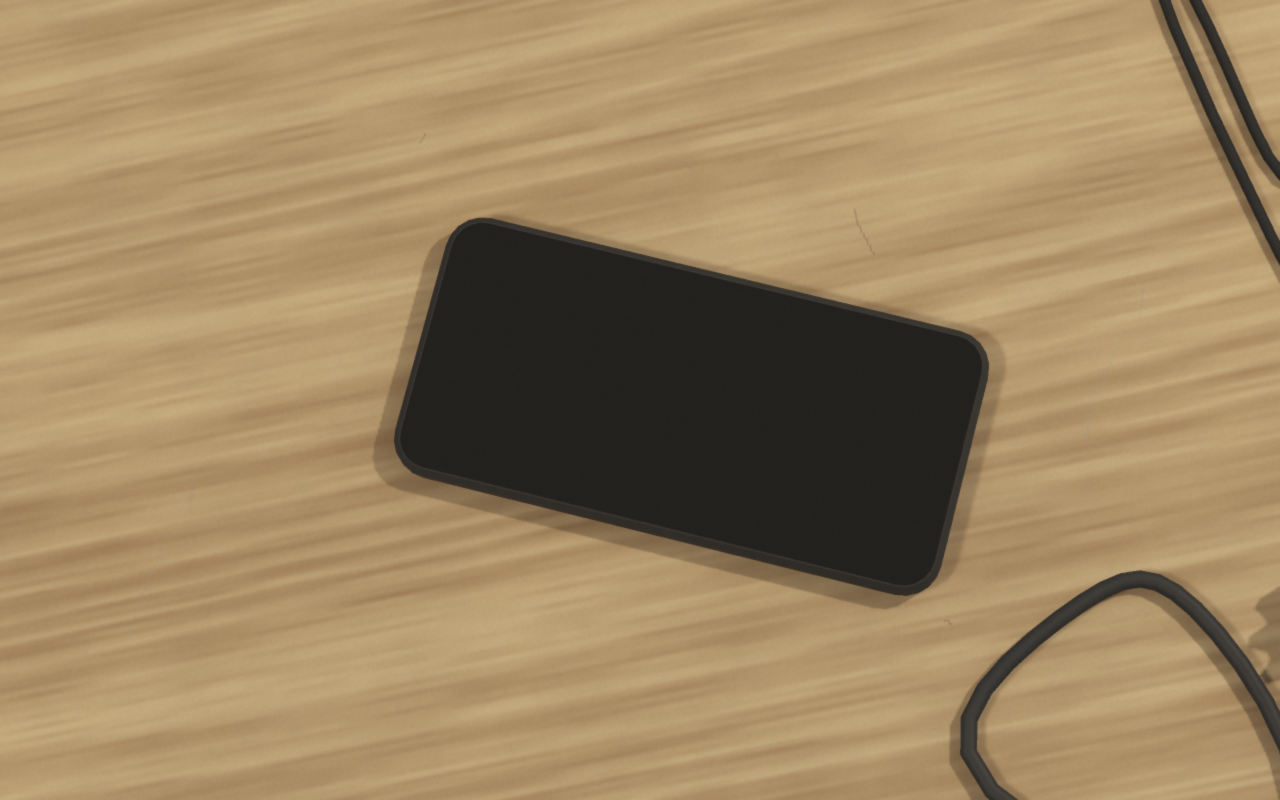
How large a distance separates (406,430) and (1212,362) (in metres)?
0.226

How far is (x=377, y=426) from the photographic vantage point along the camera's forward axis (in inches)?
42.25

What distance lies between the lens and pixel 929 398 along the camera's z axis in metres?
1.056

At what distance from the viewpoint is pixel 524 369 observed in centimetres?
106.5

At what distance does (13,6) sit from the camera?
1104 mm

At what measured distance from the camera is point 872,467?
3.457ft

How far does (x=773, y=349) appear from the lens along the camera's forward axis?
106.2 cm

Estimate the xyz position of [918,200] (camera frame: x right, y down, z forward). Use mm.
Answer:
(79, -56, 1076)

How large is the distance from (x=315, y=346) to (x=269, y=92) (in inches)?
2.99

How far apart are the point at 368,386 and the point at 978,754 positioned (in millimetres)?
200

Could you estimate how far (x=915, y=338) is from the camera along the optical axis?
106.0 centimetres

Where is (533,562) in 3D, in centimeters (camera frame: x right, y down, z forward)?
(-3.0, 4.5, 106.3)

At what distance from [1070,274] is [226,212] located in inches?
9.46

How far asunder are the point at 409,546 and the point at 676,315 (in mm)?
99

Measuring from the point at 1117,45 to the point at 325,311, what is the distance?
0.777 feet

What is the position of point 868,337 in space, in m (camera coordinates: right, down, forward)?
(0.064, -0.017, 1.061)

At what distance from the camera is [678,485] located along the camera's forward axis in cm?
105.6

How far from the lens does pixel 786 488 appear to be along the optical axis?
1054 mm
